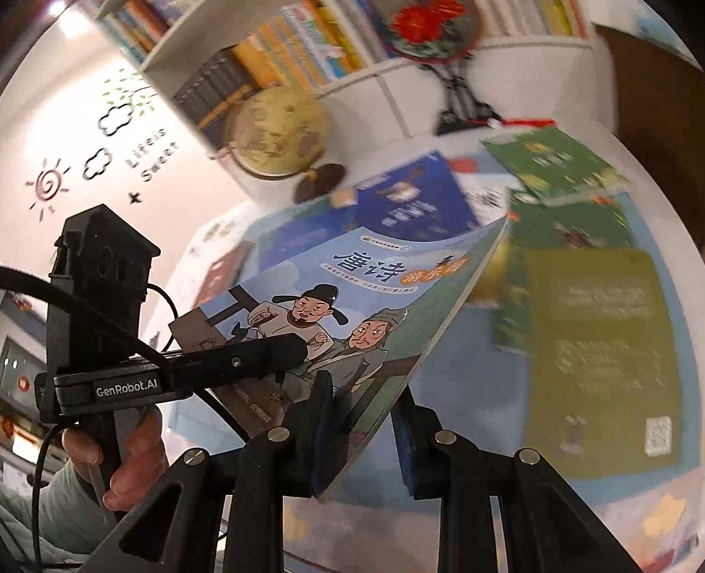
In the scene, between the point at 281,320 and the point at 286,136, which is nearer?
the point at 281,320

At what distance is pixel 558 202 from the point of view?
0.882ft

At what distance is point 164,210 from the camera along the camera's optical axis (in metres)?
1.527

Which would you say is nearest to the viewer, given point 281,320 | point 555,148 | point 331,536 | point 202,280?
point 281,320

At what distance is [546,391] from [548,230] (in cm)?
18.4

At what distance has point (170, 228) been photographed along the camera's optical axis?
156.4 cm

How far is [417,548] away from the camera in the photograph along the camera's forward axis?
6.11 inches

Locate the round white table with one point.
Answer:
(682, 271)

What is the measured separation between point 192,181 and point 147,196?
39.8 centimetres

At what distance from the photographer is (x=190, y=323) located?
16.1 centimetres

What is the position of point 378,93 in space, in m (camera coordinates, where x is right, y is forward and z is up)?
(0.052, 0.495, 0.414)

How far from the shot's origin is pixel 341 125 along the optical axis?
22.71 inches

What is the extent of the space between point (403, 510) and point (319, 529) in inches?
3.63

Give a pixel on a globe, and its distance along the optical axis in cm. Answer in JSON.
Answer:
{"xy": [277, 134], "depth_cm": 43.0}

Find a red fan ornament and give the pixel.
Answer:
[423, 21]

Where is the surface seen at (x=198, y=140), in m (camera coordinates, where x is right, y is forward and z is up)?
(-0.441, 0.643, 0.431)

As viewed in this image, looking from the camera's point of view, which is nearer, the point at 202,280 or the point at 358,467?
the point at 358,467

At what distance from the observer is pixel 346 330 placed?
0.147 meters

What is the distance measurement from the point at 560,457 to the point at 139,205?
2.063m

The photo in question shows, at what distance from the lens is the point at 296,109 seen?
42.1 centimetres
